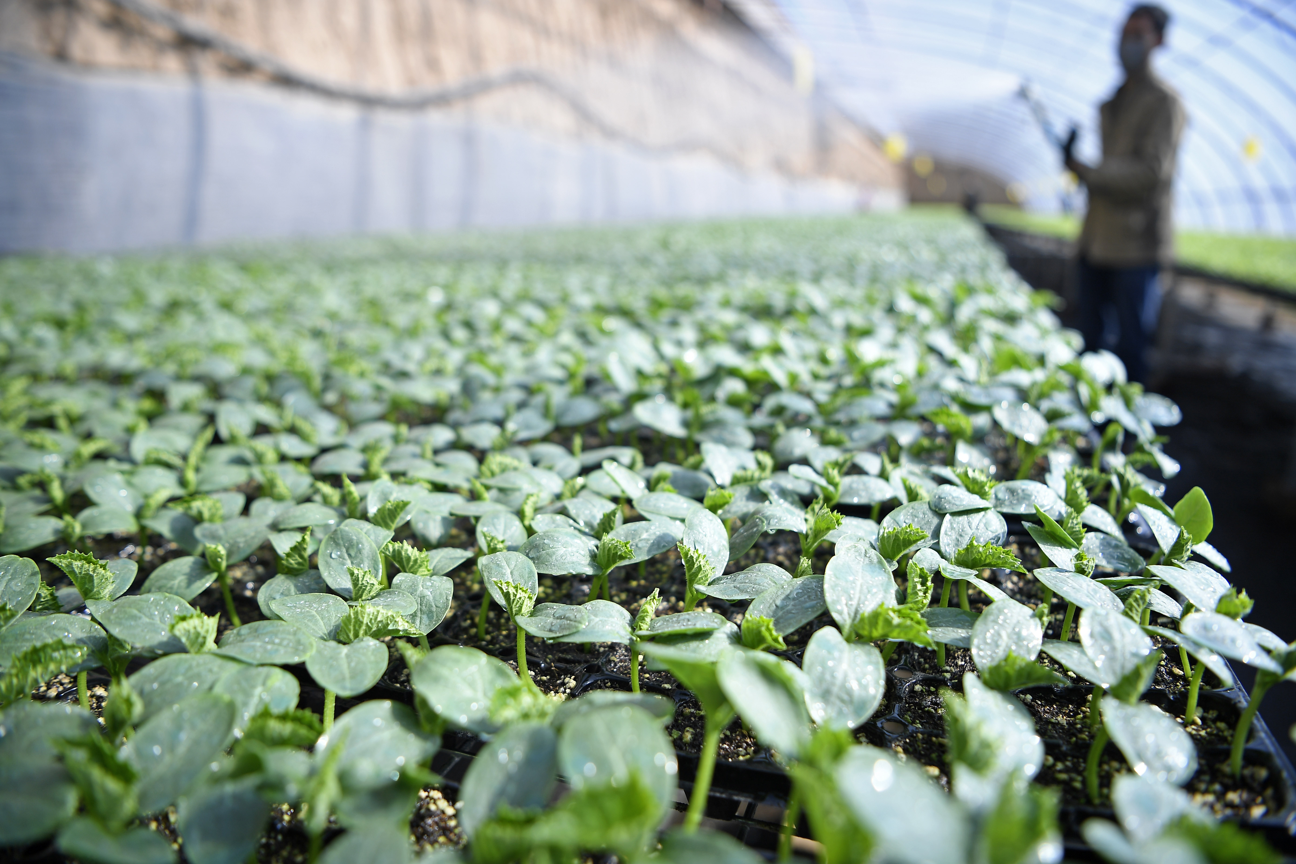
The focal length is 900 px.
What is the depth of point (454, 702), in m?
0.71
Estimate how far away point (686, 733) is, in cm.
86.9
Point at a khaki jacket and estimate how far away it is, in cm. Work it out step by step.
Pixel: (1134, 176)
Edges: (1121, 264), (1150, 70)
Size in pixels = sqrt((1150 - 1121)^2 + (264 - 70)^2) = 196 px
Actual size: about 68.9 cm
Depth = focal length * actual size / size in pixels = 900 * 68.9 / 196 = 316.4 cm
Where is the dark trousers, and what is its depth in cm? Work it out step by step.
Pixel: (1120, 312)
Edges: (1109, 267), (1135, 380)
Size in pixels = sqrt((1135 - 1109)^2 + (380 - 267)^2) = 116 px
Actual size: about 43.7 cm
Depth = focal length * actual size / size in pixels = 900 * 43.7 / 116 = 339.1 cm
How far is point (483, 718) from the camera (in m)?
0.72
